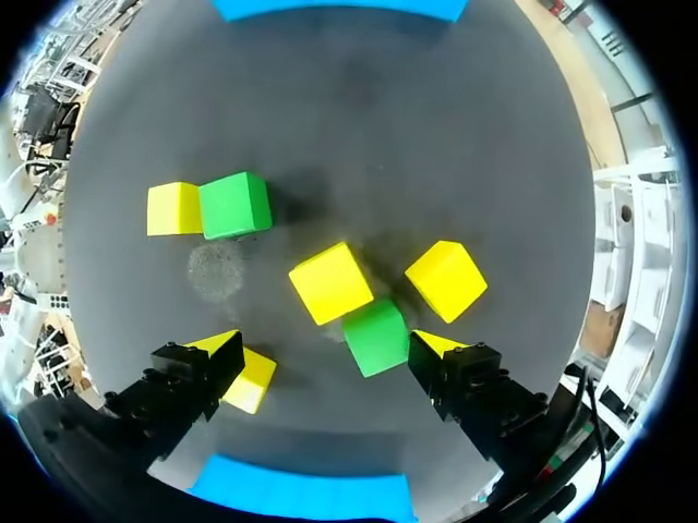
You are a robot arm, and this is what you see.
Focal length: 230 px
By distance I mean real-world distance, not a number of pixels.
measured distance the spot at pixel (524, 321) to the spot at pixel (326, 398)	6.0 inches
nearer the camera, the spot at pixel (420, 430) or the spot at pixel (513, 147)	the spot at pixel (513, 147)
lens-to-spot at pixel (326, 398) distance	5.4 inches
